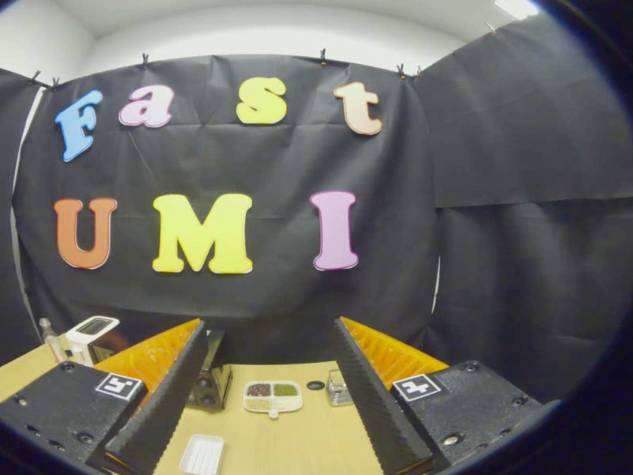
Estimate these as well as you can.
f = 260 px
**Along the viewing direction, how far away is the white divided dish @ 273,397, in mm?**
562 millimetres

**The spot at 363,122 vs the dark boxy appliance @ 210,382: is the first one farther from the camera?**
yes

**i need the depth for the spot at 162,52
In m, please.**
0.685 metres

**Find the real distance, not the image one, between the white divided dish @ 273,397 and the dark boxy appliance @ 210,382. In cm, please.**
23.0 centimetres

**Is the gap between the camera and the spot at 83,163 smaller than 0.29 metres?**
no

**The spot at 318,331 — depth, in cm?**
87.4 centimetres

